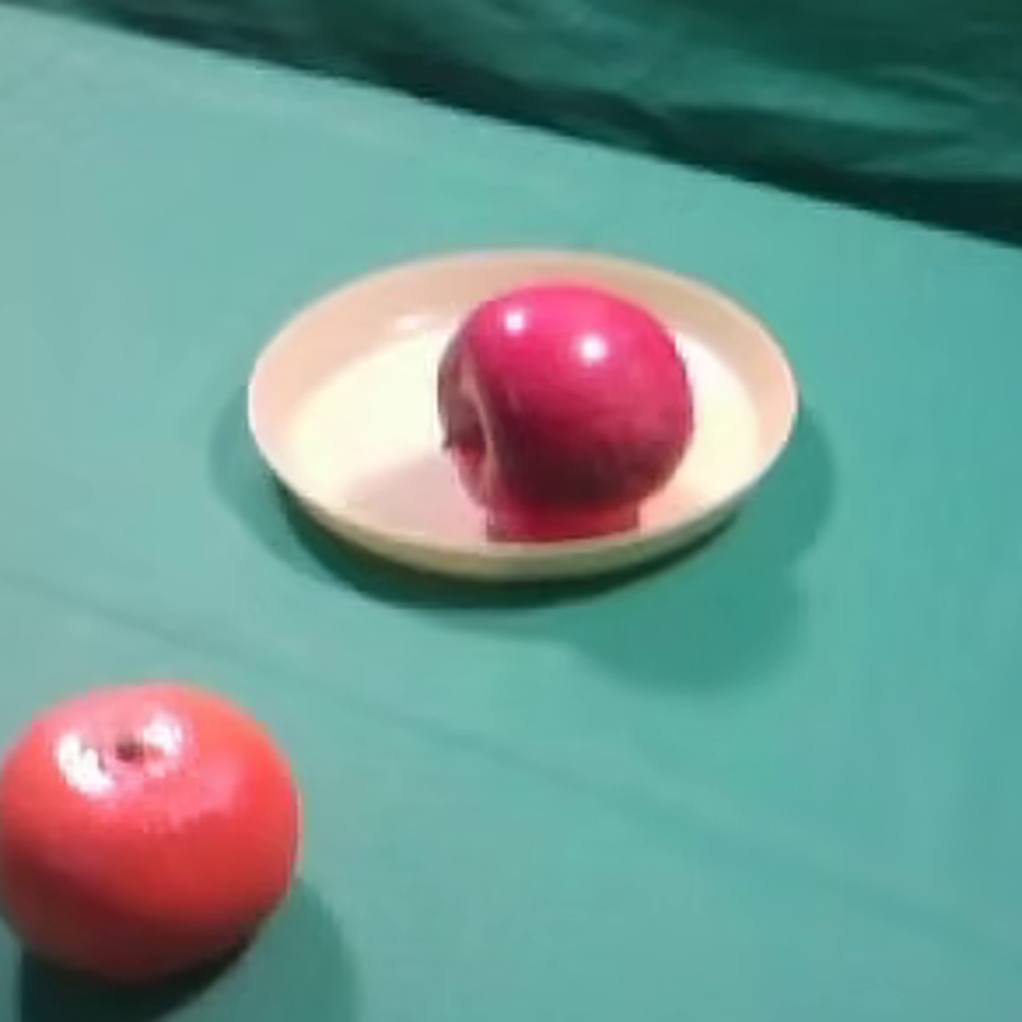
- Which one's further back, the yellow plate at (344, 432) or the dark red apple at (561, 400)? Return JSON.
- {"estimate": "yellow plate"}
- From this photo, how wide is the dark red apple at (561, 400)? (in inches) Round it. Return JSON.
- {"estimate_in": 3}
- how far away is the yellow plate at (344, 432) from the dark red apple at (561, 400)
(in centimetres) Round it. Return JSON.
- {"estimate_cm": 10}
